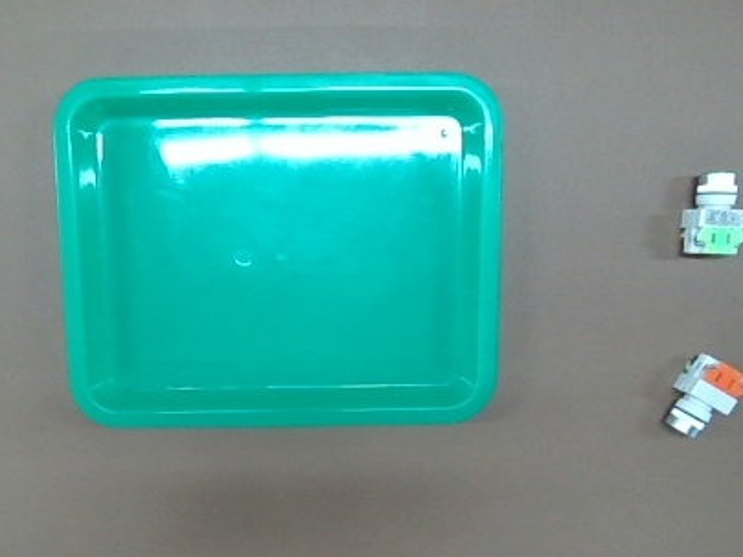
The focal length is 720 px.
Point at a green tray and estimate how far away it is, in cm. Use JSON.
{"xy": [276, 249], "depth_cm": 56.4}
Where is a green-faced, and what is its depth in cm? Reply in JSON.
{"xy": [716, 221], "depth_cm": 53.7}
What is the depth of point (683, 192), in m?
0.560
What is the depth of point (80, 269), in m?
0.535
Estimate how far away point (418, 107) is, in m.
0.541
